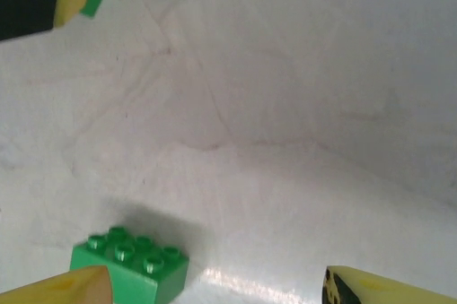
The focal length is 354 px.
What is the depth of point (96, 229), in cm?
20.1
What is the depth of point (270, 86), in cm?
16.1
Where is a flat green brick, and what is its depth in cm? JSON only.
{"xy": [130, 272], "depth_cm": 15.6}
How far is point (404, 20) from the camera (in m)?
0.140
